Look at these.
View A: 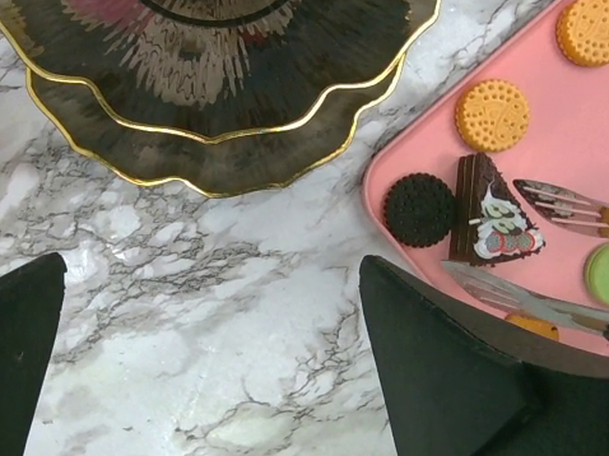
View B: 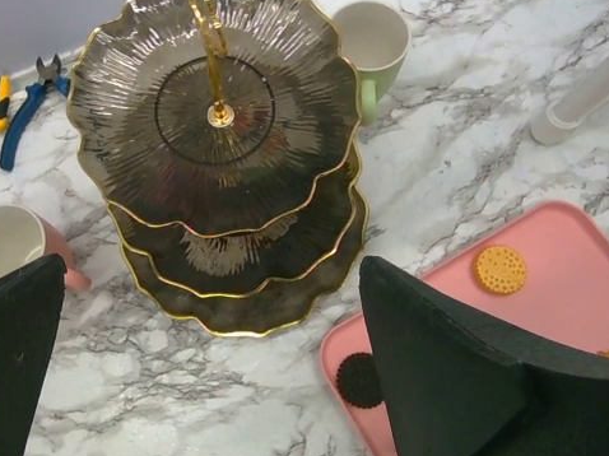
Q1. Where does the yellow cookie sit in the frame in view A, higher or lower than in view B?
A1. Higher

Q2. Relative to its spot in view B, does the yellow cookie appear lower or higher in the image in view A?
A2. Higher

